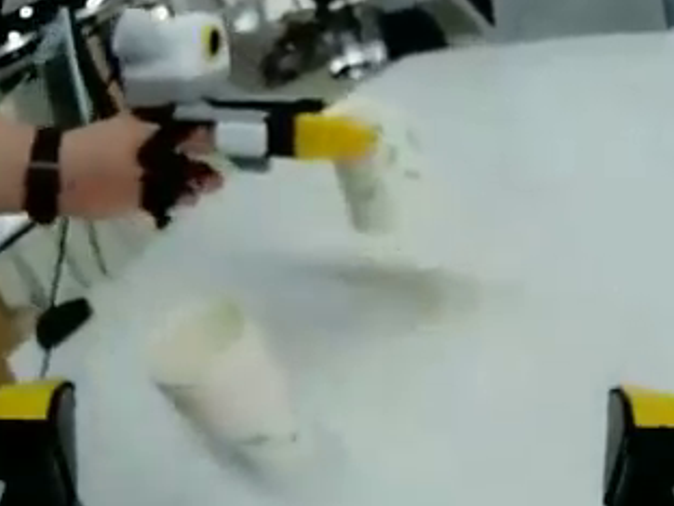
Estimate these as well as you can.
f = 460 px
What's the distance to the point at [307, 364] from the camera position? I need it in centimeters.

37.1 centimeters

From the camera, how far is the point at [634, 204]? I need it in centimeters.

37.4 centimeters

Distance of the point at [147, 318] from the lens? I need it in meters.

0.508 meters

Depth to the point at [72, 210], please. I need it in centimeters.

29.7 centimeters

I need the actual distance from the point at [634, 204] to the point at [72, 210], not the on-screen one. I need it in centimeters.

48.6 centimeters

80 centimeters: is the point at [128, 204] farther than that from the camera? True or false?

false

